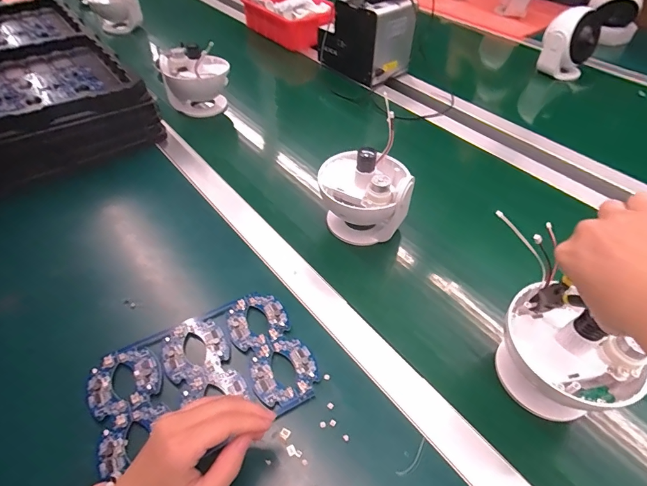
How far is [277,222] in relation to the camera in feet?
1.966

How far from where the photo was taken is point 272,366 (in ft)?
1.272

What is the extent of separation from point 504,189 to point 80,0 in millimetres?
1706

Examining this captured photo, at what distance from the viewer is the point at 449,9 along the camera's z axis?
130.6cm

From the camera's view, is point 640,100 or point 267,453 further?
point 640,100

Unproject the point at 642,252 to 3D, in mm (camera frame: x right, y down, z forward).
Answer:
(189, 6, 229)

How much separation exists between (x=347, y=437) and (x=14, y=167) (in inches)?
22.28

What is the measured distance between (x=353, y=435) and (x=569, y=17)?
98.7cm

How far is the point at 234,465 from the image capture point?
280 millimetres

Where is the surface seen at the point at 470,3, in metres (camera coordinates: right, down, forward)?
(0.494, -0.802, 1.294)

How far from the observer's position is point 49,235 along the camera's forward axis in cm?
69.3

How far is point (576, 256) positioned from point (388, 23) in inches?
27.04

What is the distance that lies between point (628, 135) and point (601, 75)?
6.29 inches

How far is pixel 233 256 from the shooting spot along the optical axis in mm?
491

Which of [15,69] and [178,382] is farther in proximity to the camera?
[15,69]

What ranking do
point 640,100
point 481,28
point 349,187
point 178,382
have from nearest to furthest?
point 178,382 → point 349,187 → point 640,100 → point 481,28

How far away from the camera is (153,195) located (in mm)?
570

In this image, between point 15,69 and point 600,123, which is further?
point 600,123

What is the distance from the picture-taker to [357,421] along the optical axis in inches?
13.98

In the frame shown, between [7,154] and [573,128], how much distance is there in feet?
3.810

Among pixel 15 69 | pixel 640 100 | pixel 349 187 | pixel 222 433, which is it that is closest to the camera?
pixel 222 433

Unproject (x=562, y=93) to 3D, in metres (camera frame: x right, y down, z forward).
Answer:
(0.584, -0.367, 0.945)

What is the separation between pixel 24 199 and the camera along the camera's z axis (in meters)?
0.603
